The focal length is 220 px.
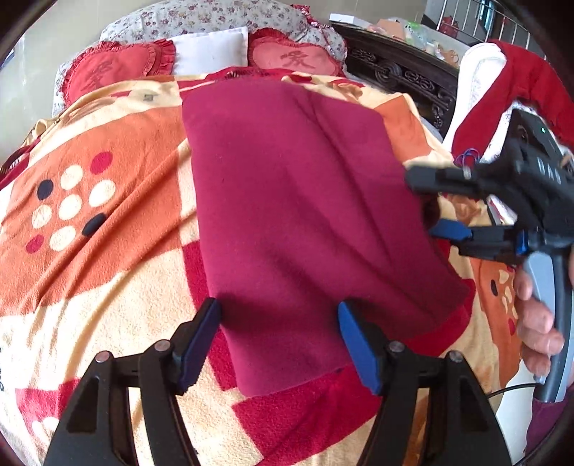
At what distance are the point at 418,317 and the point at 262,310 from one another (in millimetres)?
106

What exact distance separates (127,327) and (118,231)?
0.300ft

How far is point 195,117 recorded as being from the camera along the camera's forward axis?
0.155 metres

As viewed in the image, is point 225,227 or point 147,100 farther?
point 147,100

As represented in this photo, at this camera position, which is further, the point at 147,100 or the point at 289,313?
the point at 147,100

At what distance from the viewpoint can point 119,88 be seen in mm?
273

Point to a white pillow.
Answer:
[212, 48]

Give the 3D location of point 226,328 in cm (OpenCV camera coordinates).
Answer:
(-2.9, 4.9, 11.9)

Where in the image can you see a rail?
(476, 19)

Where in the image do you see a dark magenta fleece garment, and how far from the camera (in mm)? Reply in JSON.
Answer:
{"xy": [294, 214], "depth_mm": 130}

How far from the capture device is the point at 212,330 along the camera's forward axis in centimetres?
9.9

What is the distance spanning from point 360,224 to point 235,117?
12.2cm

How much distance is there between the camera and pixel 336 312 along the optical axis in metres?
0.120

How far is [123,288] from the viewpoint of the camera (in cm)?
14.4

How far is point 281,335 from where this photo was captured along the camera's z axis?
0.384ft

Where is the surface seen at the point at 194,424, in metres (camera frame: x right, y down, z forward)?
(-0.054, 0.119, 0.101)

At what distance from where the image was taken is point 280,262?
122 millimetres

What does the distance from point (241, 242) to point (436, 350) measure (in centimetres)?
18.4

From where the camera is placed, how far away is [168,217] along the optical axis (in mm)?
181

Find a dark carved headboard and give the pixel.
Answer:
(398, 72)

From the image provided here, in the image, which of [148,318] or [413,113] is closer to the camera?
[148,318]
